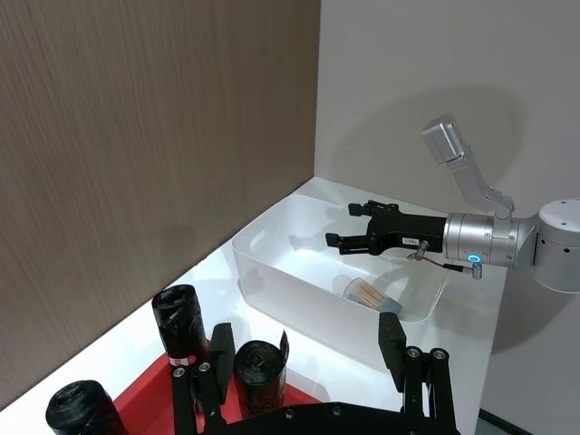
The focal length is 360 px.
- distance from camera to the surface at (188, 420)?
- 14.2cm.
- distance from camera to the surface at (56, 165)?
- 40.9cm.
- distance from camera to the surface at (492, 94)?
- 66.0cm.
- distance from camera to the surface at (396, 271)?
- 61.5cm.
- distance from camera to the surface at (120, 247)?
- 51.7cm.
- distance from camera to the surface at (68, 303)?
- 47.2cm.
